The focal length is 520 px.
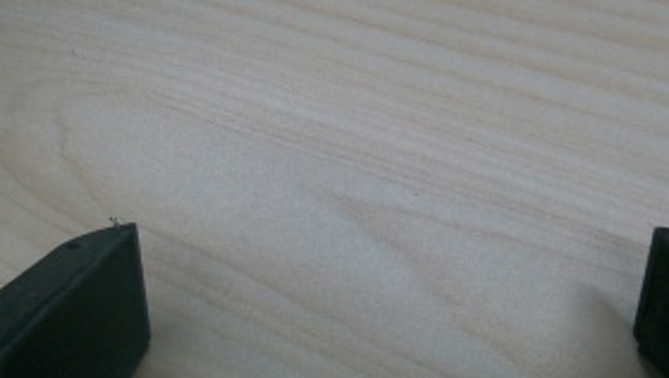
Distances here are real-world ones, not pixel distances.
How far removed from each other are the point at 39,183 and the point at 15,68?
0.119ft

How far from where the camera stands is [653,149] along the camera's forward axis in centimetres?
11.6

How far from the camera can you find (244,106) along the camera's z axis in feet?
0.405

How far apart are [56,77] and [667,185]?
0.144m

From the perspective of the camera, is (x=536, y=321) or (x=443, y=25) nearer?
(x=536, y=321)

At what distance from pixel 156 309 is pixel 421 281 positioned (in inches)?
2.04

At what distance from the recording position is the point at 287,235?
0.351ft

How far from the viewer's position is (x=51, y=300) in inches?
2.41

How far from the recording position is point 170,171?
0.115 meters

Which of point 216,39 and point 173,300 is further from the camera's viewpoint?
point 216,39

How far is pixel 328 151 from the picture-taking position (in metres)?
0.117

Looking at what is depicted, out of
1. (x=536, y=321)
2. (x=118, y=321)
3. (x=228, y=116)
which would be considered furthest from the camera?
(x=228, y=116)

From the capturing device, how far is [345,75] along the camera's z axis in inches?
5.02

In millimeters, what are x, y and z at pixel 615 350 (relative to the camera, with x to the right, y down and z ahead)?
(52, 30, 94)

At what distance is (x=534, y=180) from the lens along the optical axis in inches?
4.43

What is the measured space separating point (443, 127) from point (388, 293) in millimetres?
42

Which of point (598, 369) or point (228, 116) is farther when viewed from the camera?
point (228, 116)

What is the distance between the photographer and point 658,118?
0.120m

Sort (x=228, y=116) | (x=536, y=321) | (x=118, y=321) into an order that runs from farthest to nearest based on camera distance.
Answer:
1. (x=228, y=116)
2. (x=536, y=321)
3. (x=118, y=321)

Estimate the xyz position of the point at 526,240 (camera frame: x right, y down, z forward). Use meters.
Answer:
(0.040, 0.011, 0.106)

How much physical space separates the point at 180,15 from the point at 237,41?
19 mm

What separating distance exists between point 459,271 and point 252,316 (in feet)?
0.137

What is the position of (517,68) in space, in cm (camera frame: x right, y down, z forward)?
(4.5, -3.0, 12.8)
